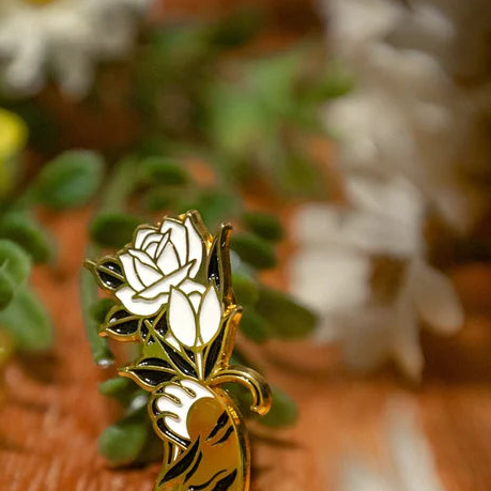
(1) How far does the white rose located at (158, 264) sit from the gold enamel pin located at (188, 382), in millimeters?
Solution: 16
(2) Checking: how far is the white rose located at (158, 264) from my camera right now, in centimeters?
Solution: 15.6
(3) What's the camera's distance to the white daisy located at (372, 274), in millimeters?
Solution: 190
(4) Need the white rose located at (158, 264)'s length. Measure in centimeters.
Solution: 1.3
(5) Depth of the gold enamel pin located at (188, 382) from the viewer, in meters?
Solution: 0.152
